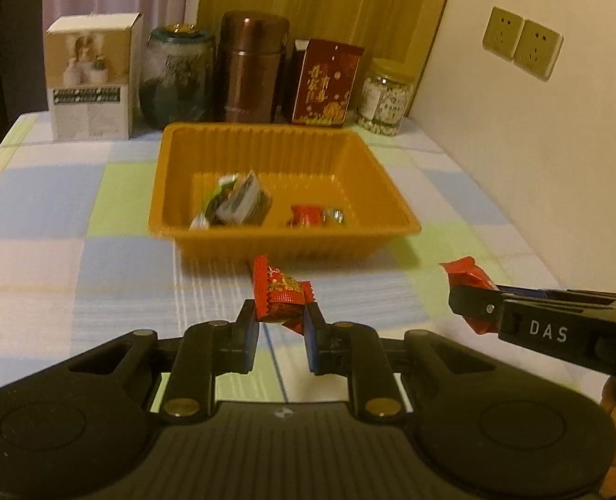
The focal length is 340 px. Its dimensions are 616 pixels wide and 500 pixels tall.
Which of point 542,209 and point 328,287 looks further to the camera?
point 542,209

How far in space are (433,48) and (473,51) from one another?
4.94 inches

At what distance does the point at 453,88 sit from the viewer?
0.62m

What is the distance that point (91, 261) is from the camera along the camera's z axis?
0.990 feet

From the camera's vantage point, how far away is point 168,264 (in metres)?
0.33

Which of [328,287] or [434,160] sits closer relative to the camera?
[328,287]

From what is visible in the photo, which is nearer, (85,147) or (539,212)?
(85,147)

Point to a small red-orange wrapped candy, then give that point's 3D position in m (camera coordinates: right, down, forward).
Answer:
[281, 301], at (-0.012, 0.023, 0.151)

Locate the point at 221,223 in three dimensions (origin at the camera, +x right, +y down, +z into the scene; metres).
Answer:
(-0.091, -0.027, 0.356)

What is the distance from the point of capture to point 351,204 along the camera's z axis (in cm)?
46.4

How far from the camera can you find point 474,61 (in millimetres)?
553

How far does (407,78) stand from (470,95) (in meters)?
0.14

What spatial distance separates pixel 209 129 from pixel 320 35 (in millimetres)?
329

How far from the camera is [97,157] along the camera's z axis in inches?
16.33

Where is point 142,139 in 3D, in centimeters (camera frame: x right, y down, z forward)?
(-25.7, -17.2, 47.4)

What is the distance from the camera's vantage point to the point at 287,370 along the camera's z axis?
283 mm

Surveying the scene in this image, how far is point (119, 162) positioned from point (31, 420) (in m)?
0.46

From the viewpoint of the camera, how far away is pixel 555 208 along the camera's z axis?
455mm
